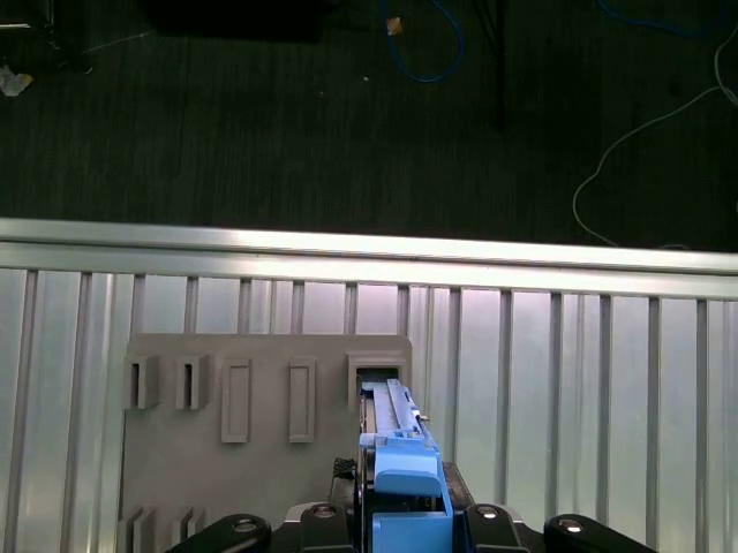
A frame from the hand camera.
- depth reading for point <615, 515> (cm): 34.7
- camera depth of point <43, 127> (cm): 114.6
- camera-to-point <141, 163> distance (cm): 114.7
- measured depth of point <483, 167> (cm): 118.9
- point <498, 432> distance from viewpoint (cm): 34.7
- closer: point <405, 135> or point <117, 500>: point <117, 500>
